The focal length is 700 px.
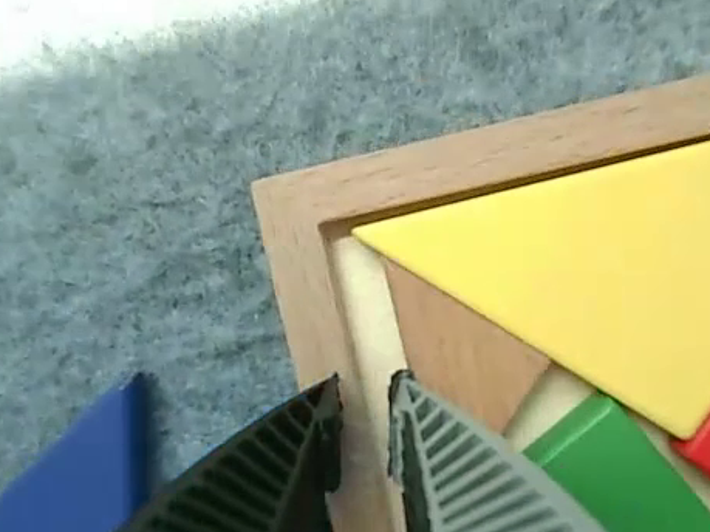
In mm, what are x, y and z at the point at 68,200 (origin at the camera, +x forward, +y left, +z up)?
(133, 53, 12)

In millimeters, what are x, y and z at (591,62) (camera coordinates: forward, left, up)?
(125, -42, 36)

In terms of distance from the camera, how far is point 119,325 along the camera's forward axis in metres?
0.134

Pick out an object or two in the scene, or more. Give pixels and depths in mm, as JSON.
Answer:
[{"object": "tray", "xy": [296, 279], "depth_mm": 122}]

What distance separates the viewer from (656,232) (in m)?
0.116

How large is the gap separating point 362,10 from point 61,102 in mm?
58

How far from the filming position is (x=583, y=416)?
12.1 centimetres

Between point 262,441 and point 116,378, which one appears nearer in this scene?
point 262,441

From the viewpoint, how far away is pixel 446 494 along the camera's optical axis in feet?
0.309

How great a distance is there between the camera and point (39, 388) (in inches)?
5.36

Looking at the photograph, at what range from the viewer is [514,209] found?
0.386ft

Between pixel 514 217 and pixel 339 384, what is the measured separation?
4.2cm

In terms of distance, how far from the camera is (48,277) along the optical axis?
134 mm

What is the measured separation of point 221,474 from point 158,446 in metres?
0.040

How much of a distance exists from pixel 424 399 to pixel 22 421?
0.080m

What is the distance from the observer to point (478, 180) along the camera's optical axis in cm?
11.8
